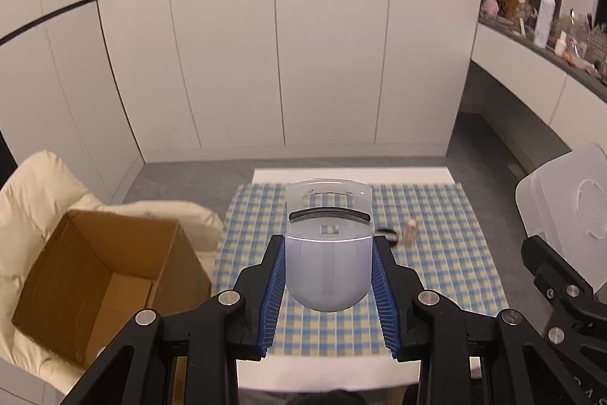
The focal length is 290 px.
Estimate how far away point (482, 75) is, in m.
1.824
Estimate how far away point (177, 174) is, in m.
1.441
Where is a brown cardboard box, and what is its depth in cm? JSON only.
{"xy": [101, 276], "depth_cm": 47.6}
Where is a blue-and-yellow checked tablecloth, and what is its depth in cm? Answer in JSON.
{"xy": [444, 258], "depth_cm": 55.1}
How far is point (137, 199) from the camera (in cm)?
127.5
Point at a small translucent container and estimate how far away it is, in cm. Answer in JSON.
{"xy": [328, 267], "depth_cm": 10.4}
